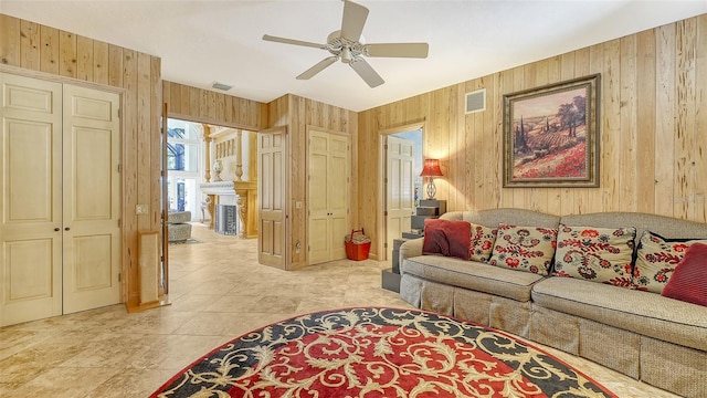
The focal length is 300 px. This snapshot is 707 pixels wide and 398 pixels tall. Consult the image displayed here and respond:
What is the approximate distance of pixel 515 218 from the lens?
3395mm

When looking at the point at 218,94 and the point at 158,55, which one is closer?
the point at 158,55

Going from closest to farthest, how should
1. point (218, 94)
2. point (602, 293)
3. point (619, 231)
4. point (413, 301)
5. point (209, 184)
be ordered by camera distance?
point (602, 293) → point (619, 231) → point (413, 301) → point (218, 94) → point (209, 184)

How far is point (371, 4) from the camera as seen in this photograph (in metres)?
2.42

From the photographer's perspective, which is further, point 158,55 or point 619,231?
point 158,55

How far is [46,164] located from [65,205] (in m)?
0.41

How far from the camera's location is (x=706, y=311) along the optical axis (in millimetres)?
1844

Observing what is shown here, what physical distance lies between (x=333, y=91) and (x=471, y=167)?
229 centimetres

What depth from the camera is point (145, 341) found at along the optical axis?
7.93 feet

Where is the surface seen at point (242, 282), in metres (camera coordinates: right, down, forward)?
(-1.51, 1.13, 4.05)

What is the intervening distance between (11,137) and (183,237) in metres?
5.05

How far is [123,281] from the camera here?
10.6ft

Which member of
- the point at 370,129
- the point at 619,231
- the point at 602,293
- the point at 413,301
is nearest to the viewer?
the point at 602,293

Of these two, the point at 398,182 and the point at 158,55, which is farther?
the point at 398,182

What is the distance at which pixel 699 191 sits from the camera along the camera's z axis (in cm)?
251

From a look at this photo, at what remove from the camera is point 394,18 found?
2.59 metres

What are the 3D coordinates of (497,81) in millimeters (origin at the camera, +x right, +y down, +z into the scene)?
(1790, -1461, 3703)

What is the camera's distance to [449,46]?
10.1 ft

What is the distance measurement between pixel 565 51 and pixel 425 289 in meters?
2.91

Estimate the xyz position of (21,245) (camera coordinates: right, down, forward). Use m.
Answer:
(-3.05, 0.43, 2.74)

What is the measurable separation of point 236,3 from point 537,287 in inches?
133

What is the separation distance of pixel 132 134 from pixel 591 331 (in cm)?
461

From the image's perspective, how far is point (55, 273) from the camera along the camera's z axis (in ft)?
9.48
